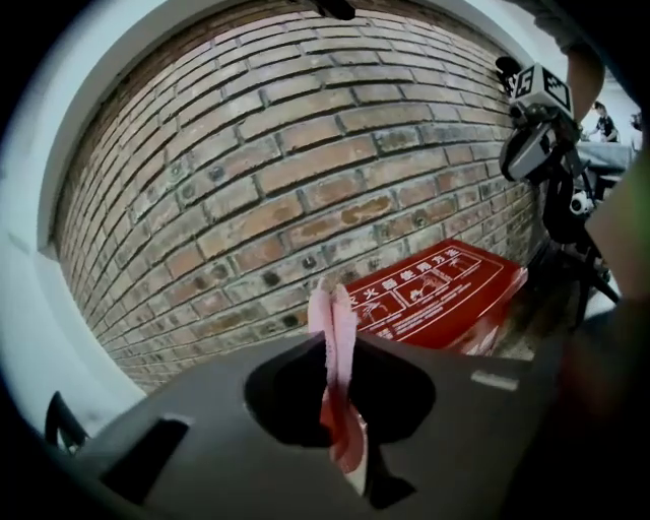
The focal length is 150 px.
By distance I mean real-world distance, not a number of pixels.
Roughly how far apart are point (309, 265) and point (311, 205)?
0.399 ft

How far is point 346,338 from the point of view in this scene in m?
0.09

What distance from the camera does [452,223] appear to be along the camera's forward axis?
1.104 feet

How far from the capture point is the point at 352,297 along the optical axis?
27.5 centimetres

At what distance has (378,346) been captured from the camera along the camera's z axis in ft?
0.25

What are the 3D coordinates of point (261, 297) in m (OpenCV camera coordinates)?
(-0.151, 0.088, 0.326)

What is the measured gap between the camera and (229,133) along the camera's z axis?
0.22m

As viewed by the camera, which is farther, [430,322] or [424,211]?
[424,211]

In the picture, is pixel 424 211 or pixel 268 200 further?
pixel 424 211

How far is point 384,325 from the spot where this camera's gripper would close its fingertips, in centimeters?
12.1

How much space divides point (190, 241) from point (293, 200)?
0.24 m

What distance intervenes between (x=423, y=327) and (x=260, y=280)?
308 mm

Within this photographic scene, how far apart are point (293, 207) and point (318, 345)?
0.25m

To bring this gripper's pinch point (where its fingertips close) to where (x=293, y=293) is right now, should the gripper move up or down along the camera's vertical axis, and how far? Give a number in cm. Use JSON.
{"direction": "down", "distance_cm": 2.4}

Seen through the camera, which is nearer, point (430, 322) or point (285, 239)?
point (430, 322)

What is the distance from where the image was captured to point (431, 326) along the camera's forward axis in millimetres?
167

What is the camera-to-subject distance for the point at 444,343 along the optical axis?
0.14m

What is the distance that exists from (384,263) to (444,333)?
20.6 centimetres

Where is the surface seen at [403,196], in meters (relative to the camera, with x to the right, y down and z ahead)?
(0.163, -0.134, 0.300)

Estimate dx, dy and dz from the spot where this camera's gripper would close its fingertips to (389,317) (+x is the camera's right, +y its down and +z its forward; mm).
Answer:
(81, 33, 97)

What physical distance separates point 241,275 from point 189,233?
151mm

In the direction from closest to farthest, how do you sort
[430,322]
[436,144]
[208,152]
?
[430,322] → [208,152] → [436,144]

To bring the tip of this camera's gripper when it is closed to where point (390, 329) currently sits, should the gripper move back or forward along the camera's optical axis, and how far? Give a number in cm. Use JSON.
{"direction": "forward", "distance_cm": 8.0}

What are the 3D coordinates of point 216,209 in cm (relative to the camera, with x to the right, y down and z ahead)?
(-22.2, -9.7, 26.0)

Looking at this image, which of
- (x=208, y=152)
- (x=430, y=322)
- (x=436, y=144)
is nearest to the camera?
(x=430, y=322)

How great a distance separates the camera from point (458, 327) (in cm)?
14.8

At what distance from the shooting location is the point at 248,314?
0.34 m
